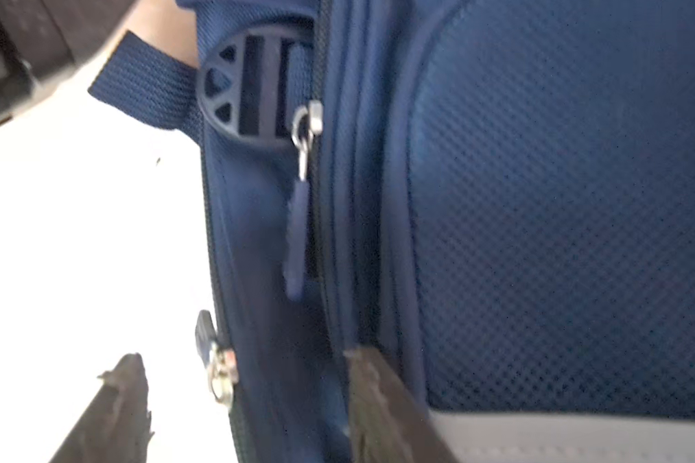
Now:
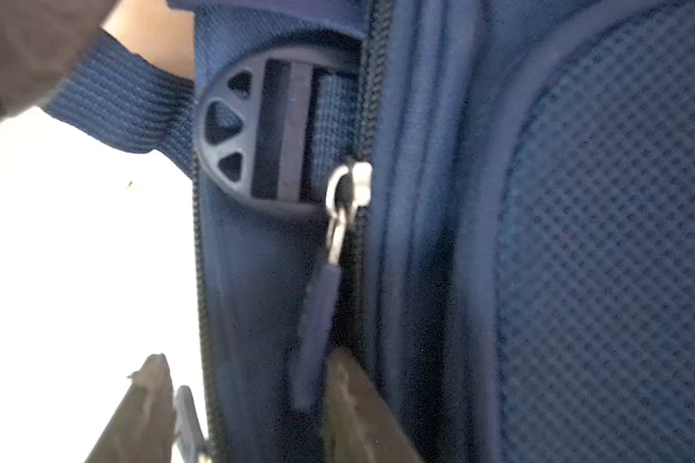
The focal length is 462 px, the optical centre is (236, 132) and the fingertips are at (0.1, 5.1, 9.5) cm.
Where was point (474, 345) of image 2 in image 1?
[395, 223]
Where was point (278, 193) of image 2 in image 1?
[259, 131]
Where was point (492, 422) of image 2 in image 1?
[409, 281]
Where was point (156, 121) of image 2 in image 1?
[177, 103]
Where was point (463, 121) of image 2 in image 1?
[387, 68]
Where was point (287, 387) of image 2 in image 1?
[281, 281]
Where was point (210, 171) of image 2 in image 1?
[209, 119]
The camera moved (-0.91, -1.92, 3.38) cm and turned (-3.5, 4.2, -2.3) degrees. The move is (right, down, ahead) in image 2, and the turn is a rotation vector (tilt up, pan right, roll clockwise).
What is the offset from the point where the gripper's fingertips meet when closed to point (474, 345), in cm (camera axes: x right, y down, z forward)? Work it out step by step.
Match in image 1: (395, 223)
Lens distortion: small
Without the rotation = (395, 223) rotated by (3.5, -4.2, 2.3) degrees = (354, 198)
Shift in y = 198 - 345 = -147 px
Pixels from centre = 198 - 132 = 66 px
Depth = (focal length × move down - pixels from centre × move ahead) / shift = (462 × (-1.92) - 66 × 3.38) / (-147) = (-887.04 - 223.08) / (-147) = -1110.12 / (-147) = 7.6 cm
Right of the camera ≈ 3.9 cm
Down from the camera ≈ 3.3 cm
Offset = (right, down, depth) - fingertips = (3.9, 3.3, 7.6) - (0.1, 5.1, 9.5) = (3.8, -1.8, -1.9) cm
Between the fingers? no
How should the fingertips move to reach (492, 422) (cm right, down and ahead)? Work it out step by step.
Match in image 1: (409, 281)
Lens distortion: small
Without the rotation = (409, 281) rotated by (3.5, -4.2, 2.3) degrees = (363, 253)
Shift in y = 253 - 422 = -169 px
Pixels from centre = 253 - 132 = 121 px
Depth = (focal length × move down - pixels from centre × move ahead) / shift = (462 × (-1.92) - 121 × 3.38) / (-169) = (-887.04 - 408.98) / (-169) = -1296.02 / (-169) = 7.7 cm
Right of the camera ≈ 4.3 cm
Down from the camera ≈ 4.5 cm
Offset = (right, down, depth) - fingertips = (4.3, 4.5, 7.7) - (0.1, 5.1, 9.5) = (4.2, -0.6, -1.8) cm
Between the fingers? maybe
